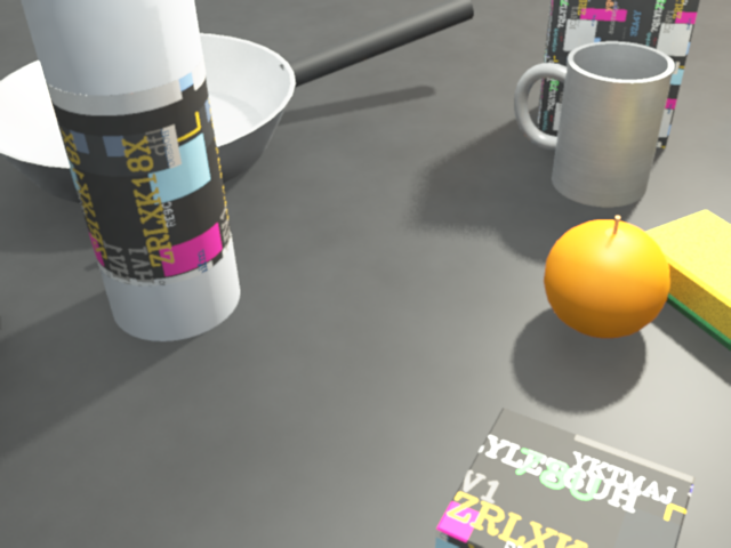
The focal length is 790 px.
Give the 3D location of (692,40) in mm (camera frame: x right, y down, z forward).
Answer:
(322, -230, 775)

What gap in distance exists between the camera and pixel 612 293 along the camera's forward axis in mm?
401

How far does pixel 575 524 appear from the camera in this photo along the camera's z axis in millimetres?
314

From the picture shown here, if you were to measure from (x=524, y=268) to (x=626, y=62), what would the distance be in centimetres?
17.2

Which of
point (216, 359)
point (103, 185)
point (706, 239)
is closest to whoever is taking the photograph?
point (103, 185)

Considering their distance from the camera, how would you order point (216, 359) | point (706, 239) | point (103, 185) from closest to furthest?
point (103, 185) < point (216, 359) < point (706, 239)

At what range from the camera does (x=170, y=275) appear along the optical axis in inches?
16.57

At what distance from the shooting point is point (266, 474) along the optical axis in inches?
14.63

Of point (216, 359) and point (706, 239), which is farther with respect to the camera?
point (706, 239)

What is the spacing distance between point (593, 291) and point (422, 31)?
34.4 cm

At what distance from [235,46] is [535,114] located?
265 mm

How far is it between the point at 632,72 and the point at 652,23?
40 mm

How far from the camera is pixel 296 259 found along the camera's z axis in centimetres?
50.6

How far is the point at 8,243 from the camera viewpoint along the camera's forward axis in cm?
52.9

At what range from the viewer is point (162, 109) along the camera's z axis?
1.209 ft

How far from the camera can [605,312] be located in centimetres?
40.5

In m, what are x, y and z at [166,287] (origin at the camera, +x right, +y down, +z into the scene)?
(-0.107, 0.007, 0.425)

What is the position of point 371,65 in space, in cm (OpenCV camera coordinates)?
(0.6, -19.8, 74.8)

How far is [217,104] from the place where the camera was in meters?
0.681

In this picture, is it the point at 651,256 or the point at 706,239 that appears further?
the point at 706,239

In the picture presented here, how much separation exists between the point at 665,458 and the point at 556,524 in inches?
3.50

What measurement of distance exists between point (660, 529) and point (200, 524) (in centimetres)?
19.4
